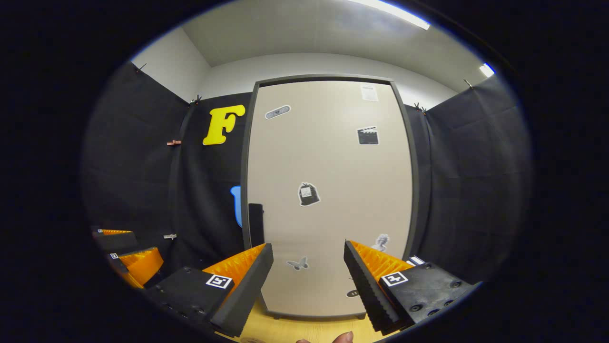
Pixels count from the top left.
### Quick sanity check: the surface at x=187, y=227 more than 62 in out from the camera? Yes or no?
No.

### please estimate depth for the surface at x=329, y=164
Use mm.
269 mm.

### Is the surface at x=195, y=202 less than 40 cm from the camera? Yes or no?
No.

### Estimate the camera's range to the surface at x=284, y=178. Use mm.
277 mm.

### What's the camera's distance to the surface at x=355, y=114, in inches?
10.5 in.

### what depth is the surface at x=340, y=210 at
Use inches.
10.2 in.

